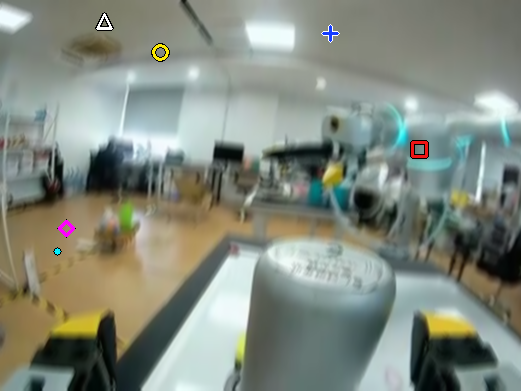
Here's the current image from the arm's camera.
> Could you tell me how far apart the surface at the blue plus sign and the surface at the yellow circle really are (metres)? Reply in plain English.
A string stretched from the surface at the blue plus sign to the surface at the yellow circle would measure 2.67 metres.
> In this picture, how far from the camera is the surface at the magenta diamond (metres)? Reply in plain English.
Seen from the camera, the surface at the magenta diamond lies at a depth of 2.44 metres.
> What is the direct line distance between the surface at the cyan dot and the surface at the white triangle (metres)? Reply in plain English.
The straight-line distance between the surface at the cyan dot and the surface at the white triangle is 2.75 metres.
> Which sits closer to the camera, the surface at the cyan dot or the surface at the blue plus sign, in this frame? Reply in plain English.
In the comparison between the surface at the cyan dot and the surface at the blue plus sign, the closer to the camera is the surface at the cyan dot.
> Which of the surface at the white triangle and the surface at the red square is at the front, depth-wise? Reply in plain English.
From the camera's viewpoint, the closer of the surface at the white triangle and the surface at the red square is the surface at the red square.
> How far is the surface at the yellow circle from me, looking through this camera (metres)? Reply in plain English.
The surface at the yellow circle appears at a camera distance of 3.48 metres.
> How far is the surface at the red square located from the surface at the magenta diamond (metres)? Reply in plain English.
A straight line from the surface at the red square to the surface at the magenta diamond would be 3.39 metres long.
